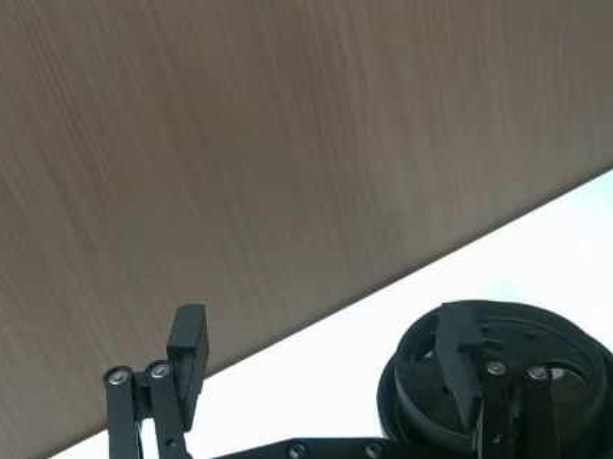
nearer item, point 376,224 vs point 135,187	point 135,187
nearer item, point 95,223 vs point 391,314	point 95,223
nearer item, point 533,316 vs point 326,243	point 533,316
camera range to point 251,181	37.4 cm
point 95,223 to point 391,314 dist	21.8 cm
